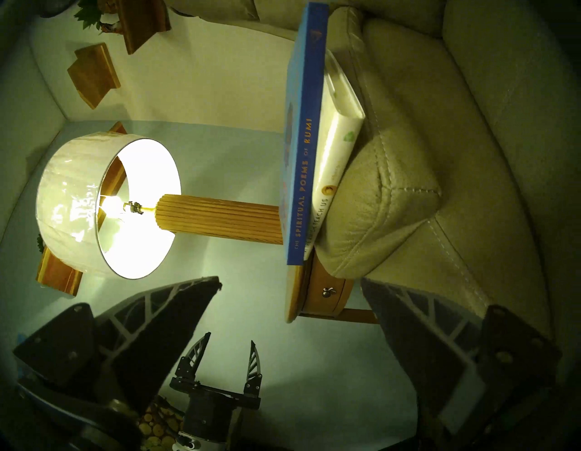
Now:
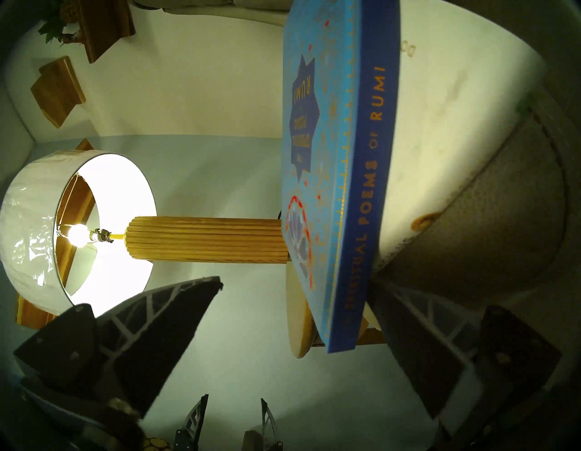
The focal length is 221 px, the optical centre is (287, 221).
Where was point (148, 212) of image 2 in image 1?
[174, 191]
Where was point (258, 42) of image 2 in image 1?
[282, 46]
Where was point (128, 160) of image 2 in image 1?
[161, 145]
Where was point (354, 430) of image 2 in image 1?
[334, 407]
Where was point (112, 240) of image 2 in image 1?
[142, 212]
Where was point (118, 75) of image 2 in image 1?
[153, 66]
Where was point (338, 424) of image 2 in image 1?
[320, 398]
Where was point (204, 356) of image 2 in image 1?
[209, 321]
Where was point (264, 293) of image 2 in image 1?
[268, 273]
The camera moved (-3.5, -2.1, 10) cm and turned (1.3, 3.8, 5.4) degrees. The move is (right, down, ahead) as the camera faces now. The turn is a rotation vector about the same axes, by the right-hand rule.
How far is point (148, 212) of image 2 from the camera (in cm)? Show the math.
In image 1: (174, 191)
Lens distortion: too large to triangulate
Depth by eye ≈ 73.5 cm
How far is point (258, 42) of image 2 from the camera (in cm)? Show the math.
In image 1: (282, 46)
Lens distortion: too large to triangulate
Depth by eye ≈ 84.2 cm
